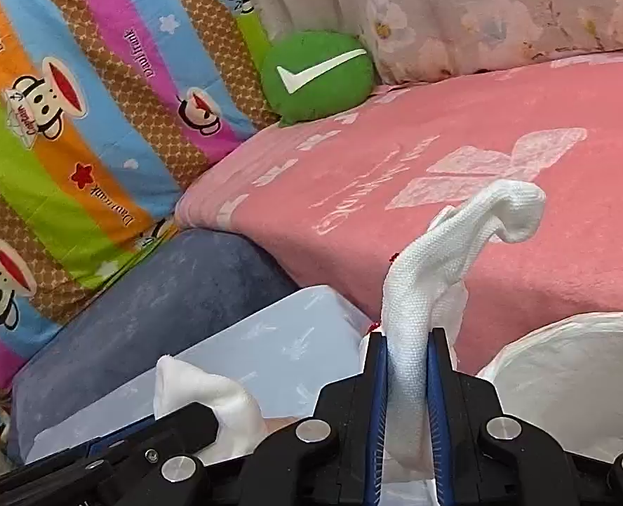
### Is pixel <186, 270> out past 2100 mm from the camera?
No.

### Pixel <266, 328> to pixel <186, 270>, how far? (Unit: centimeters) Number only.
42.9

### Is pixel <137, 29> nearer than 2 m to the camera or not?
Yes.

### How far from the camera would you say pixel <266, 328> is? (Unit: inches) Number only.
22.9

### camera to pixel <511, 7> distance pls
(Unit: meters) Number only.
0.791

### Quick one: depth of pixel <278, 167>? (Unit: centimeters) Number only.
102.0

